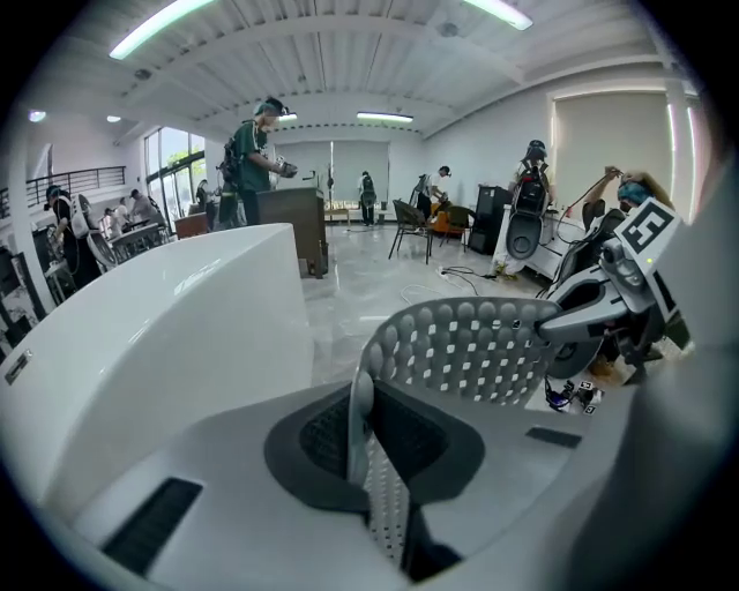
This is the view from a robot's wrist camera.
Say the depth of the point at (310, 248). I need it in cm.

Roughly 136.2 cm

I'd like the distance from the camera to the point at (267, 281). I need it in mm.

Roughly 331 mm

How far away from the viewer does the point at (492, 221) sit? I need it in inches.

Roughly 87.4 in

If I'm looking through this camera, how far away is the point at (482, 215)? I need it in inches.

Roughly 92.6 in

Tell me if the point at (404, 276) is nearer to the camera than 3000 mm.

Yep

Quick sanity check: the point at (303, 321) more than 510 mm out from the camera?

Yep

